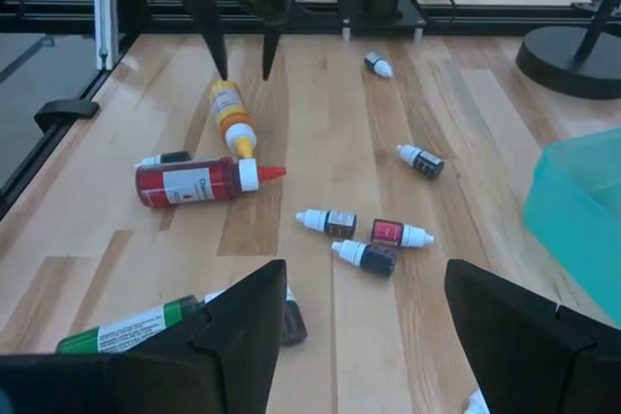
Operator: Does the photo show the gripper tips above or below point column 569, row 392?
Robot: above
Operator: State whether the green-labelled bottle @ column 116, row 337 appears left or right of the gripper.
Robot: left
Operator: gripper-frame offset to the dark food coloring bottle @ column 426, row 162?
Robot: 76 mm right / 25 mm down / 243 mm forward
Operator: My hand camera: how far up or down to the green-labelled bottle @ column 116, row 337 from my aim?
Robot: 86 mm down
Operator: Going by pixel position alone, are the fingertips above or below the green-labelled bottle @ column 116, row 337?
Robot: above
